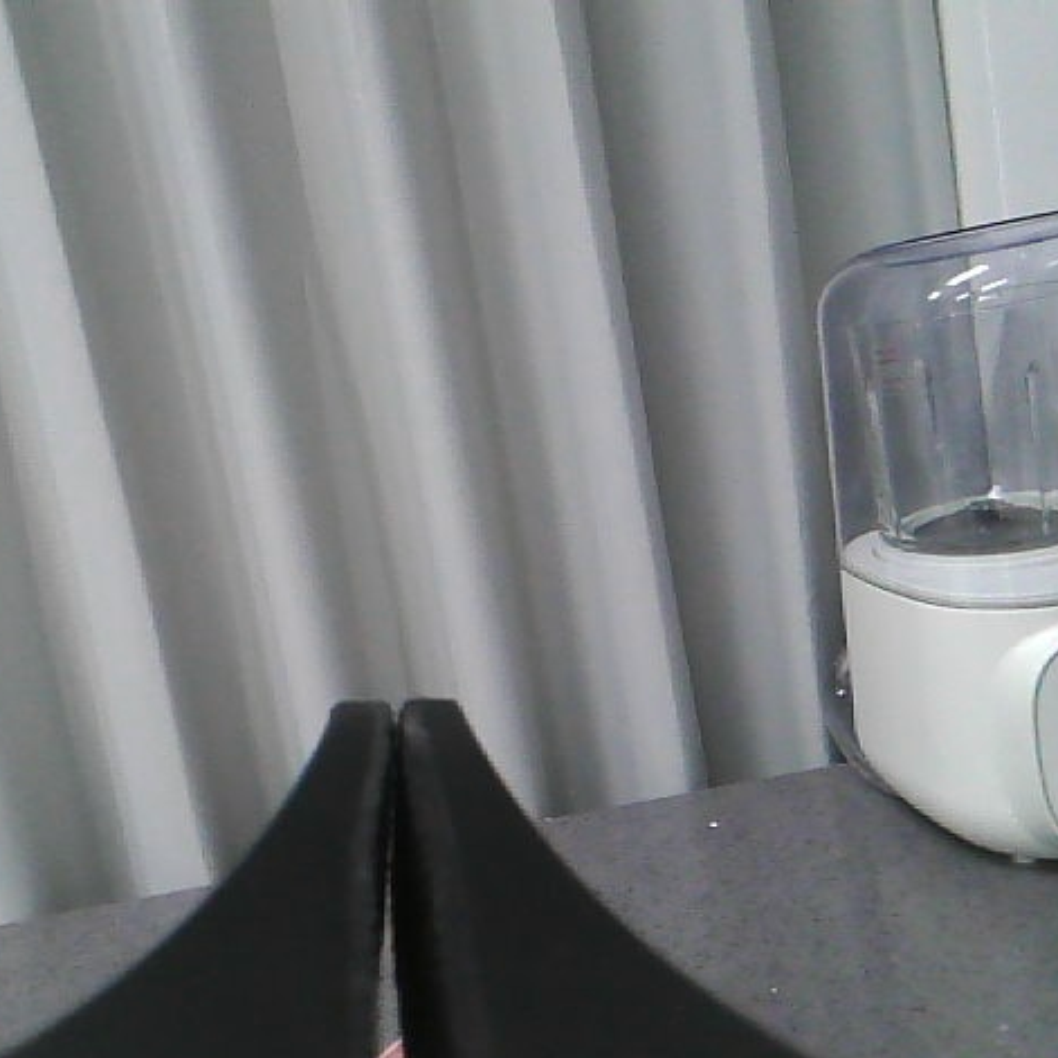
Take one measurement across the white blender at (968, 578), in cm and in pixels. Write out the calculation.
Real size ≈ 35.8 cm
Edge pixels: (968, 230), (968, 838)
Apparent size = 838 - 230 = 608 px
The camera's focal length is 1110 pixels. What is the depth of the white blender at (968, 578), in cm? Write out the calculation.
Depth = focal length · real size / apparent size = 1110 · 35.8 / 608 = 65.4 cm
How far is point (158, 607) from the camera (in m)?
0.814
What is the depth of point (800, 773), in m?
0.822
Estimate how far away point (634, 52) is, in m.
0.789
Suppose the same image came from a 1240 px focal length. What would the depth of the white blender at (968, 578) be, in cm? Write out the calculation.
Depth = focal length · real size / apparent size = 1240 · 35.8 / 608 = 73.0 cm
